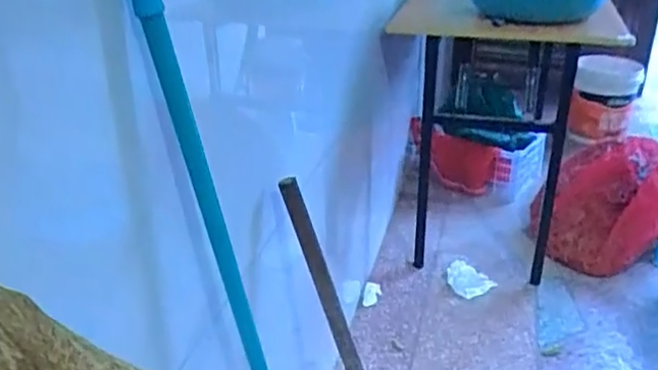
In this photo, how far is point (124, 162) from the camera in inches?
28.96

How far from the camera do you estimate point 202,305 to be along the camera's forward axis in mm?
842

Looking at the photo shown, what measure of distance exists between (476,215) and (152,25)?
6.371 feet

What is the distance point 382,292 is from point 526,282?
1.421 ft

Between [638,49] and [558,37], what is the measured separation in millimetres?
1254

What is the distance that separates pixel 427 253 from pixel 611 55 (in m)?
1.209

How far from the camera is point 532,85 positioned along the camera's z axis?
179.0cm

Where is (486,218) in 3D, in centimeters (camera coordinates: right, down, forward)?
(58.6, 12.6, 236.7)

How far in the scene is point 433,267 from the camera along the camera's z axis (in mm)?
1939

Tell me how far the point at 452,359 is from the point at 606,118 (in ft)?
4.448

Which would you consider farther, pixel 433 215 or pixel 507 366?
pixel 433 215

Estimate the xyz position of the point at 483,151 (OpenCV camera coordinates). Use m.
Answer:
(0.556, -0.121, 2.293)

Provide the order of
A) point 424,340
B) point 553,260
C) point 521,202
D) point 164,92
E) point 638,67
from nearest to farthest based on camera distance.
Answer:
point 164,92
point 424,340
point 553,260
point 521,202
point 638,67

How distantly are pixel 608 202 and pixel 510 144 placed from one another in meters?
0.474

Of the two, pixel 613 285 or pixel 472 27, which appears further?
pixel 613 285

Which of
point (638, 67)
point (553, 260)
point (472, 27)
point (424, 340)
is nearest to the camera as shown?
point (472, 27)

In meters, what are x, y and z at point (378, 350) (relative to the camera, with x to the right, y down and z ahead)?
(0.132, 0.436, 1.673)

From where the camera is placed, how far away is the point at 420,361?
5.339 ft

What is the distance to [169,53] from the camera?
0.594m

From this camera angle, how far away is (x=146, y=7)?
0.559 meters

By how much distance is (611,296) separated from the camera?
180.2 centimetres

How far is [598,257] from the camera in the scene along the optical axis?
1.924 metres
